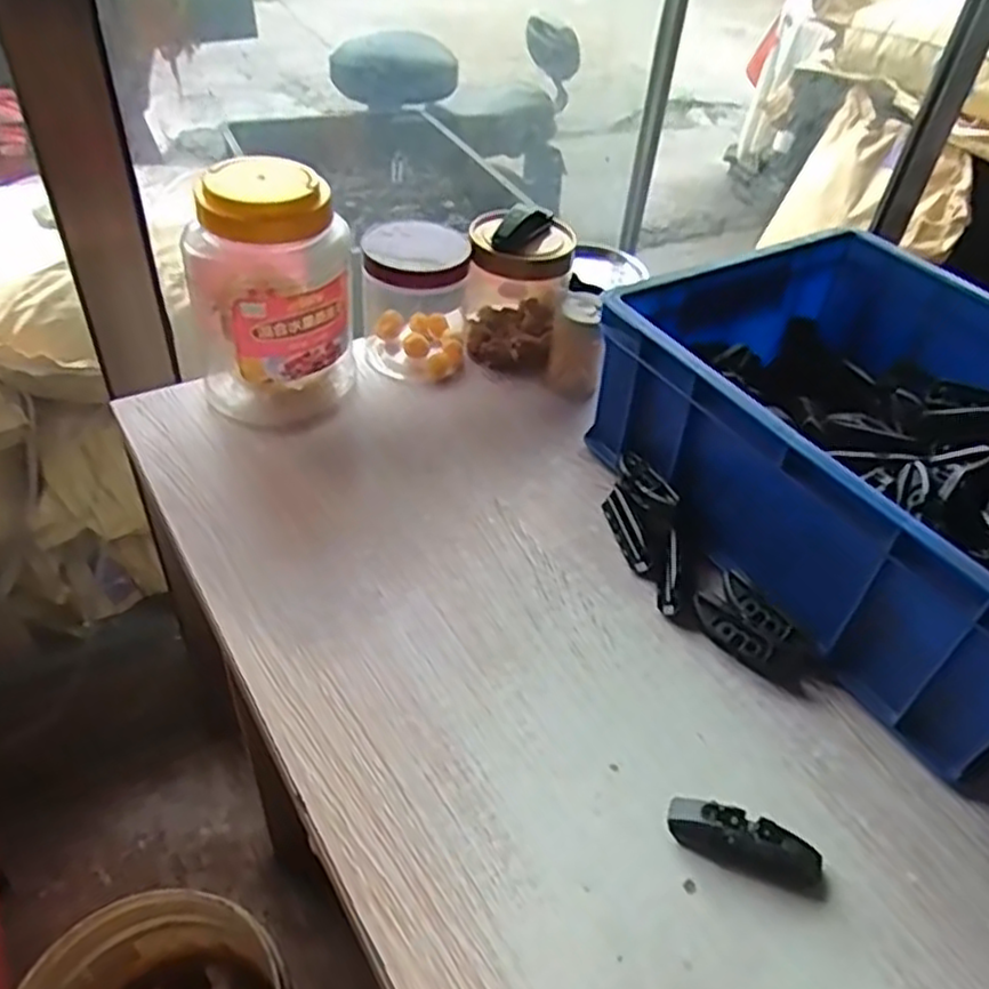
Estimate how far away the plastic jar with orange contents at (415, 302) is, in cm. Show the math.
Edge pixels: (415, 220), (415, 382)
Real size ~ 13.3 cm
Apparent size = 382 - 220 = 162 px
Focal length ~ 780 px
Distance from the camera = focal length * real size / apparent size = 780 * 13.3 / 162 = 64.0 cm
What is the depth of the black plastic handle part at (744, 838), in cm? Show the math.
Edge pixels: (666, 815), (822, 867)
Real size ~ 8.0 cm
Apparent size = sqrt((822 - 666)**2 + (867 - 815)**2) = 164 px
Distance from the camera = focal length * real size / apparent size = 780 * 8.0 / 164 = 38.0 cm
